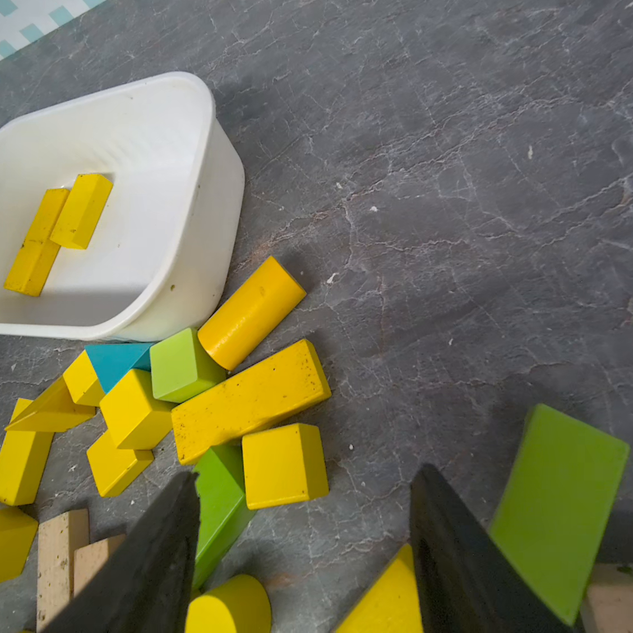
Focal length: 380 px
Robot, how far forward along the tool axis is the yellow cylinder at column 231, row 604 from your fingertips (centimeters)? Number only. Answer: 2.5
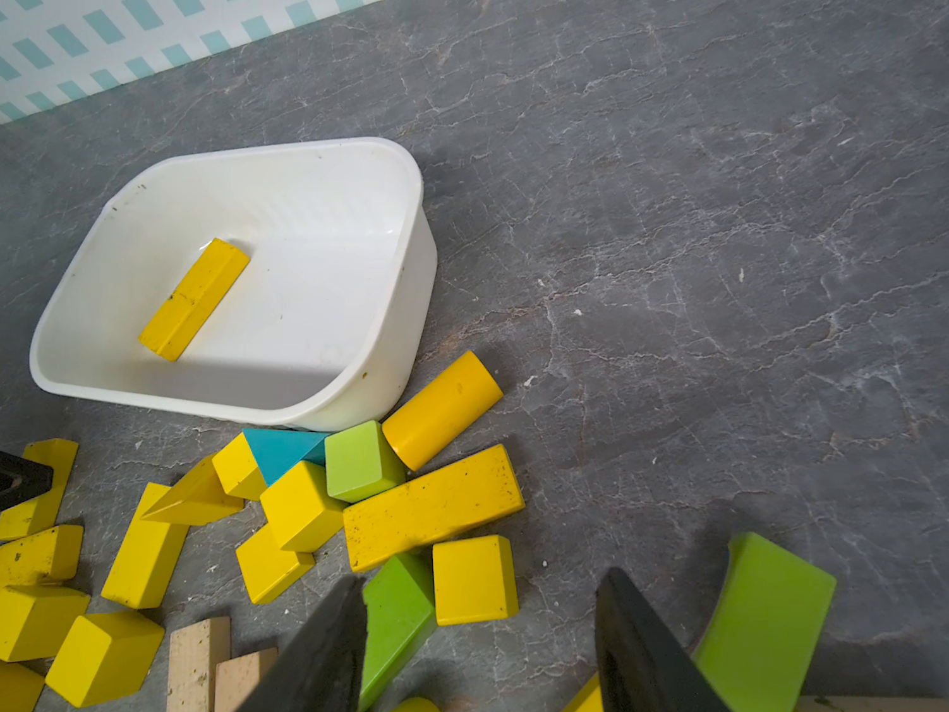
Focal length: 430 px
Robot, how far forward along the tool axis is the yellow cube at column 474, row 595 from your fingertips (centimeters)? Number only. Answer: 5.5
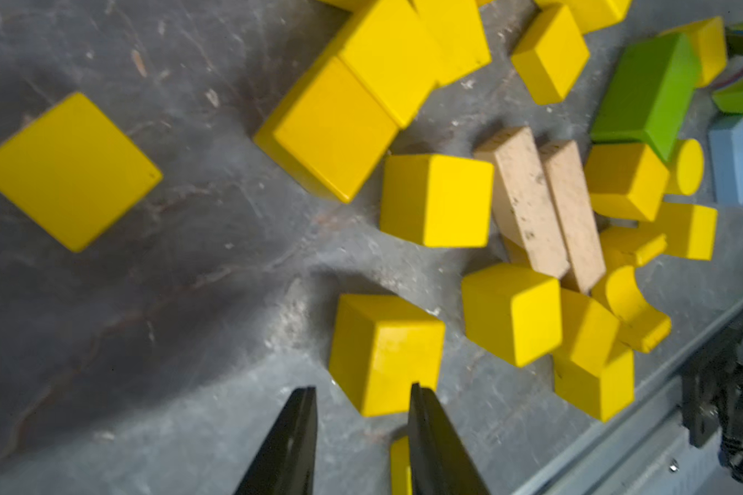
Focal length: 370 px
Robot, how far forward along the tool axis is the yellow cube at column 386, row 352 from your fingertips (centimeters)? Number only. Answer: 2.3
